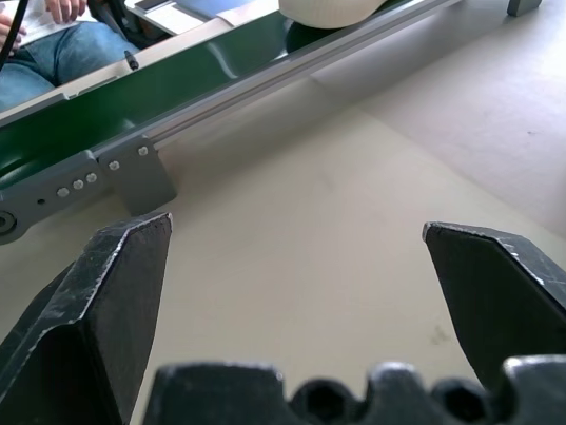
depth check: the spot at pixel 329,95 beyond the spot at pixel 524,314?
yep
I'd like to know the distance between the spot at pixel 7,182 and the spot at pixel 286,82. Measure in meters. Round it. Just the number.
0.23
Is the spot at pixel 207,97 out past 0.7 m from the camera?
nope
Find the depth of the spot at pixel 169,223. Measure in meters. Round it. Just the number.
0.10
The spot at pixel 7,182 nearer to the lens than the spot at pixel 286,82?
yep
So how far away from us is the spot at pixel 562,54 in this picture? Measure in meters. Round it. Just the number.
0.39
